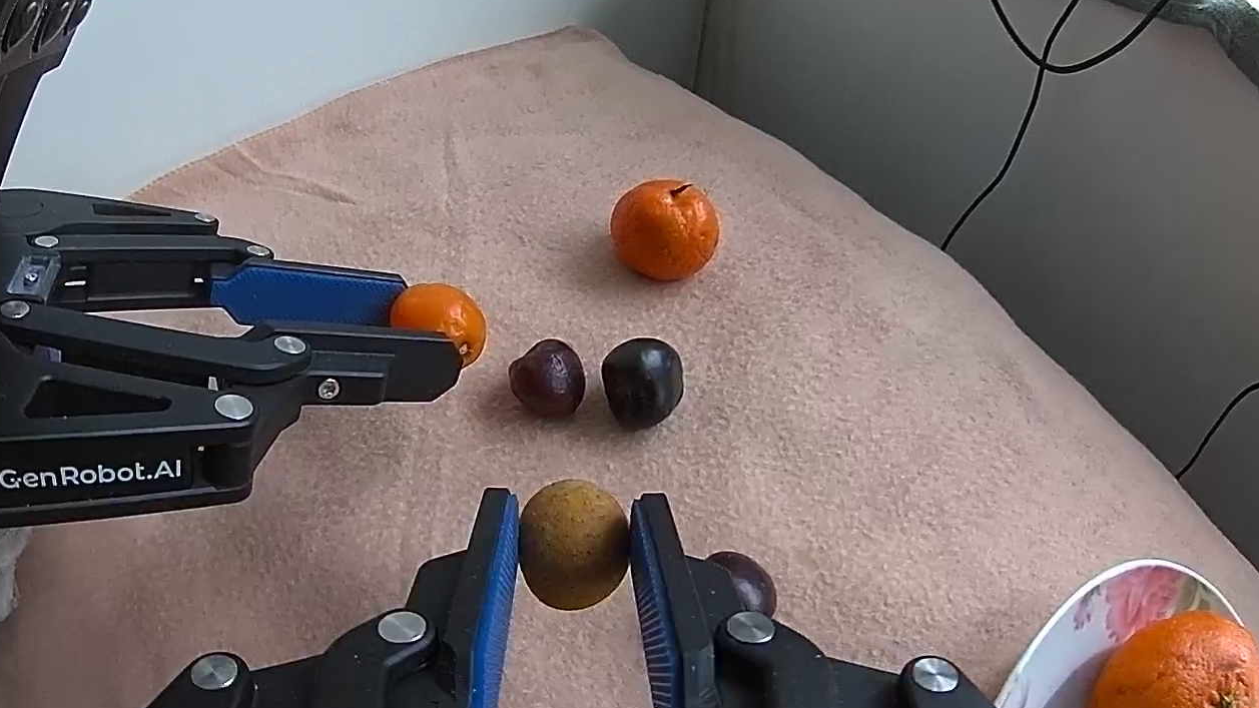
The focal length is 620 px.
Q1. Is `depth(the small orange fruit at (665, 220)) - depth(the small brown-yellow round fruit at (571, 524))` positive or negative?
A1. positive

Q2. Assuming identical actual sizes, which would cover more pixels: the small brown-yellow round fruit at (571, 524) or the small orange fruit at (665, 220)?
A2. the small brown-yellow round fruit

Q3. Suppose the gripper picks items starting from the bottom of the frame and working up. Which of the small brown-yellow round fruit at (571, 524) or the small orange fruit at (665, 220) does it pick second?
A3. the small orange fruit

